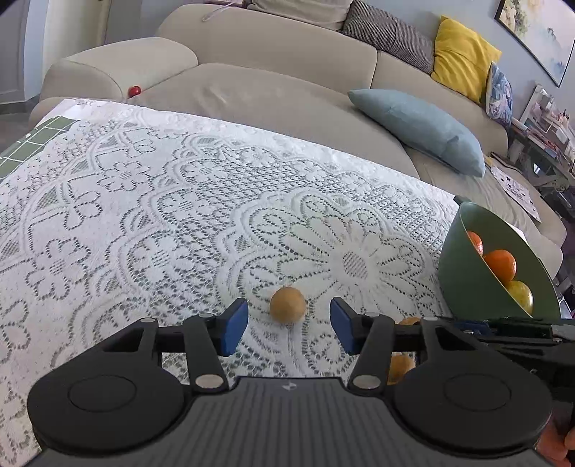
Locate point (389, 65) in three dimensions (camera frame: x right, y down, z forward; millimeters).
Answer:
(458, -793, 971)

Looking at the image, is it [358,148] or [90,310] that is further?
[358,148]

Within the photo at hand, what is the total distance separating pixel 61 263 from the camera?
162 mm

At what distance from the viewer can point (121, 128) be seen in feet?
1.089

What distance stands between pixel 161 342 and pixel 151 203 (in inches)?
7.79

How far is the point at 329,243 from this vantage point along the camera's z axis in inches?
10.79

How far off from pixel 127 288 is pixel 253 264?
10.7cm

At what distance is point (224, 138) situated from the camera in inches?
15.03

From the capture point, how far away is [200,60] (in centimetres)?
90.1

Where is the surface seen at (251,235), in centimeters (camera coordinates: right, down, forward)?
(-3.5, -0.4, 25.0)

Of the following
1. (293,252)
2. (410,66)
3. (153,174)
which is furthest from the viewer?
(410,66)

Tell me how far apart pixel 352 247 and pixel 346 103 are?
0.615 m

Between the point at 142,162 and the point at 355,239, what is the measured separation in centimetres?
27.2

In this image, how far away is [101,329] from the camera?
5.66 inches

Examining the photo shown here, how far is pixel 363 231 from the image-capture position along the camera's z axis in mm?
309

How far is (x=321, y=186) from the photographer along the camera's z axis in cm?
35.3

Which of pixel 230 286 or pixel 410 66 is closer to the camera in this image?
pixel 230 286
